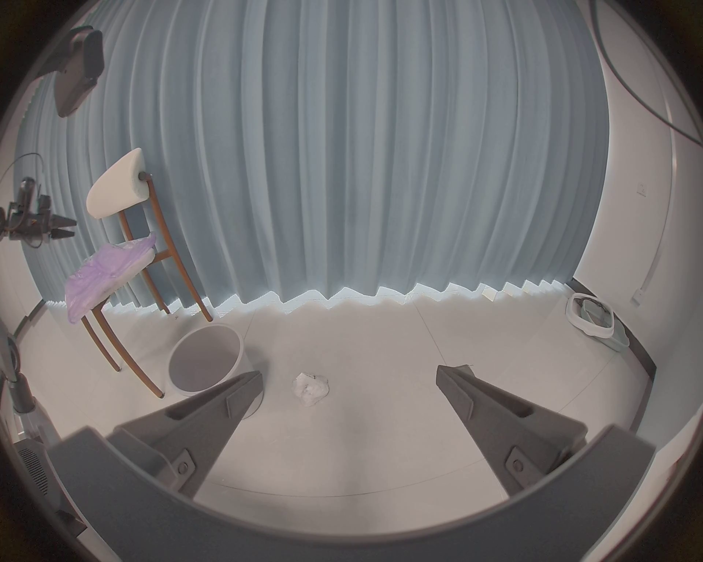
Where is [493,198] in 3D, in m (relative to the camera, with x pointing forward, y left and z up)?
(0.621, -0.581, 0.338)

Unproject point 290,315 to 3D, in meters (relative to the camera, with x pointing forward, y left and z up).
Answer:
(0.817, 0.266, -0.150)

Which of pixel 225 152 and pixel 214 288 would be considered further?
pixel 214 288

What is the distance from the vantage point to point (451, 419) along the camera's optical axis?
0.431 metres

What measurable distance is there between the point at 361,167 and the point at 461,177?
1.245 feet

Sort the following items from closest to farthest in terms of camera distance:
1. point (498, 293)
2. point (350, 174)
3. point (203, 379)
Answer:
point (203, 379)
point (350, 174)
point (498, 293)

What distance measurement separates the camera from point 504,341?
620 millimetres

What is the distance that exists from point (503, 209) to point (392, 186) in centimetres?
49.8

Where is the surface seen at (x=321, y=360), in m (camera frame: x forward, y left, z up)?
(0.628, 0.102, -0.274)

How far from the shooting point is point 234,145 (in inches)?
20.33

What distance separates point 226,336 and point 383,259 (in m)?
0.651

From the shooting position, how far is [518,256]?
0.750 m

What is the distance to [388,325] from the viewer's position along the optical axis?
0.752m

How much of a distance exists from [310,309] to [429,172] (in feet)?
2.433

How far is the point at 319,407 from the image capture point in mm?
491

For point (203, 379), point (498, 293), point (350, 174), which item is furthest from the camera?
point (498, 293)

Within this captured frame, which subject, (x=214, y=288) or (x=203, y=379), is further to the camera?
(x=214, y=288)

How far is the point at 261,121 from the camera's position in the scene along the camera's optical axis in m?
0.446

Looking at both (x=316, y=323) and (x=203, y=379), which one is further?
(x=316, y=323)

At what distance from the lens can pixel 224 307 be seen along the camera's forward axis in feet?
2.843

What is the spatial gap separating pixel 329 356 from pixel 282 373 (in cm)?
17.4

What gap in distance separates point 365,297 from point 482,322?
54.9 centimetres

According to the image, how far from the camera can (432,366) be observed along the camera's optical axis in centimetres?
58.2
